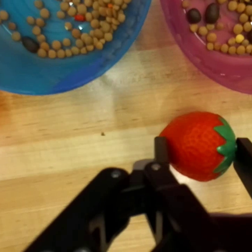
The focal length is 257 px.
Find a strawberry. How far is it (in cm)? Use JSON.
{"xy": [193, 145], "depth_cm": 14.9}
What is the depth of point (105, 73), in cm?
17.3
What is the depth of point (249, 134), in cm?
18.8
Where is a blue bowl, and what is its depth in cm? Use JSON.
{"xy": [31, 76], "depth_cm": 14.6}
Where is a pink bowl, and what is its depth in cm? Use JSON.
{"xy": [240, 75], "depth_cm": 15.6}
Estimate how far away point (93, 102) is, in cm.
17.9
